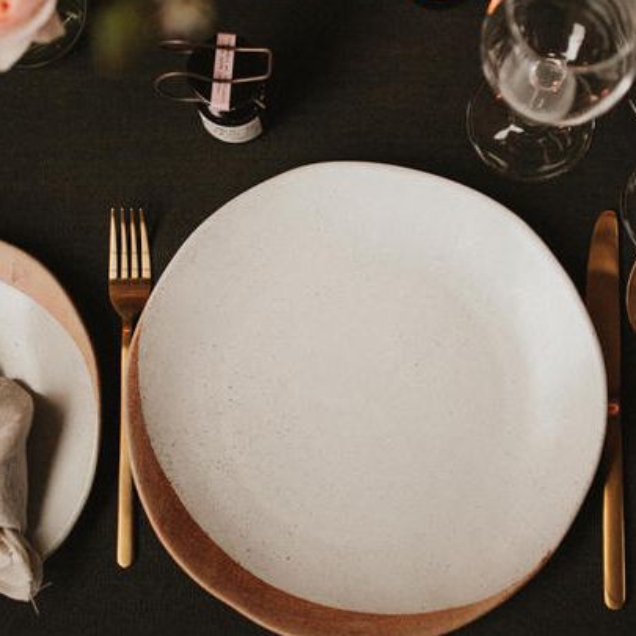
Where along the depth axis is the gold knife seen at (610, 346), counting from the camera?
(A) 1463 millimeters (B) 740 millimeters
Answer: B
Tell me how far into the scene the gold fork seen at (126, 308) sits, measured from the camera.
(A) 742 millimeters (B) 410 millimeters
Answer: A
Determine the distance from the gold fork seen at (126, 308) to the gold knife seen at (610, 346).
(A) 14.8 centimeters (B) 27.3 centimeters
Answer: B
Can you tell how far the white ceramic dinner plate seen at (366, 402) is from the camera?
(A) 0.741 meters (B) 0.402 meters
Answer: A
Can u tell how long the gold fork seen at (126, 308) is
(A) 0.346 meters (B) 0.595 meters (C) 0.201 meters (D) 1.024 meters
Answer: C
